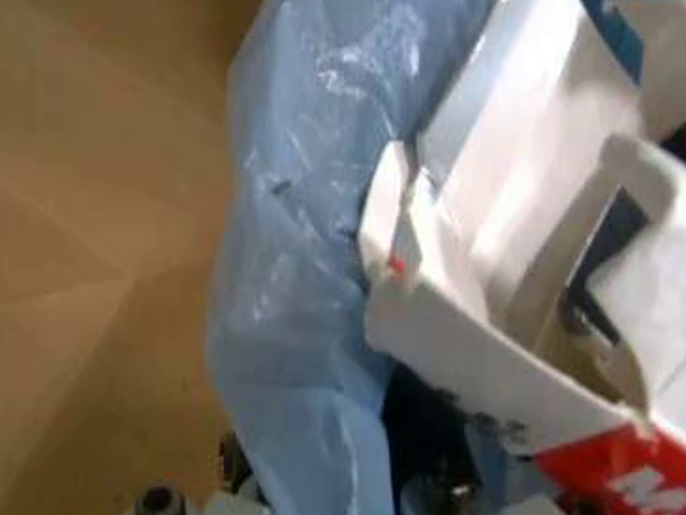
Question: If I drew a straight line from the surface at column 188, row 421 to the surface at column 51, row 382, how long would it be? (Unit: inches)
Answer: Estimated: 4 inches.

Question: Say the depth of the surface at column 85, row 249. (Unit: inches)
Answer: 19 inches.

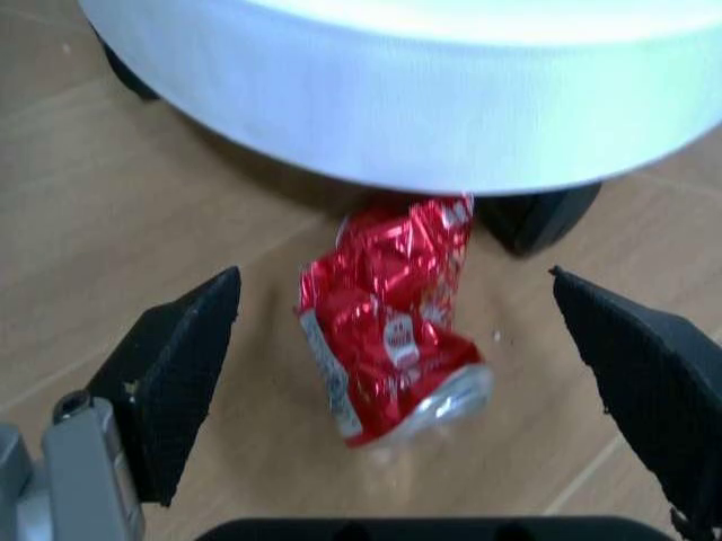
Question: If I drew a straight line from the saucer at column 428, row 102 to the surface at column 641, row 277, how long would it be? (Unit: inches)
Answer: Estimated: 6 inches.

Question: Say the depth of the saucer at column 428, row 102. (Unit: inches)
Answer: 4 inches.

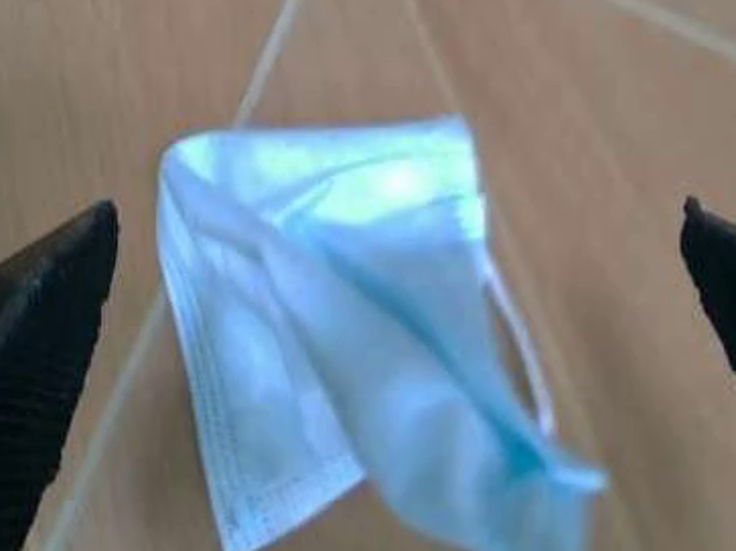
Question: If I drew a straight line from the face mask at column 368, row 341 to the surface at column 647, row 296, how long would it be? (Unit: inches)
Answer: Estimated: 4 inches.

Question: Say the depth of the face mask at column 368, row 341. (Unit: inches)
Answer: 8 inches.

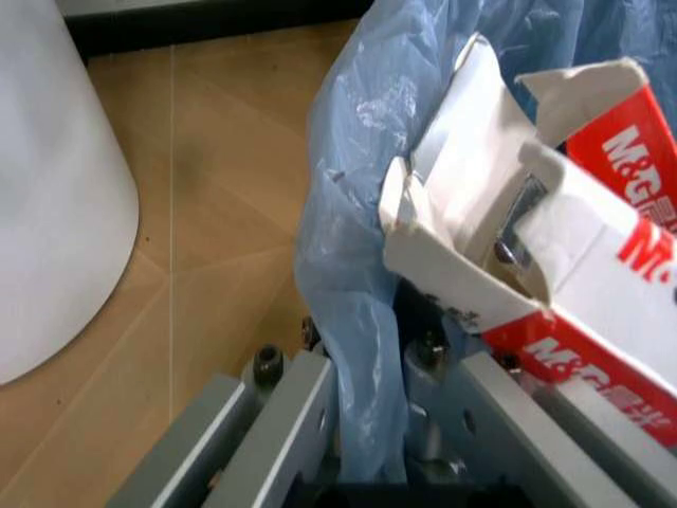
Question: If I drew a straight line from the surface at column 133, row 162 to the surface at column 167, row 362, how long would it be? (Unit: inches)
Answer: Estimated: 12 inches.

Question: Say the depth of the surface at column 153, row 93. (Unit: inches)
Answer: 26 inches.

